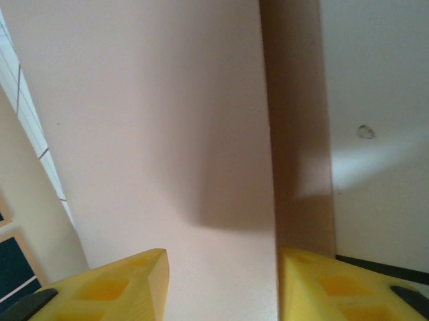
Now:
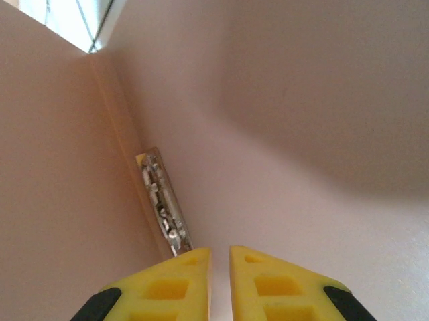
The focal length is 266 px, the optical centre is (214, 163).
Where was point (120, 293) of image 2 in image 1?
on the gripper
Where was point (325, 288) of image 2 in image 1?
on the gripper
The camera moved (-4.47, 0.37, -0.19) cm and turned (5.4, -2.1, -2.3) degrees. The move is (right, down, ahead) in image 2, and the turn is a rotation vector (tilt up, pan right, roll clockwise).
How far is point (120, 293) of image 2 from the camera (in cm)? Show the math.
Same point in image 1: it moves with the camera, so can't triangulate
Depth by eye ≈ 6.2 cm
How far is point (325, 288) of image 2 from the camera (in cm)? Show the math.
Same point in image 1: it moves with the camera, so can't triangulate
Depth by eye ≈ 6.2 cm
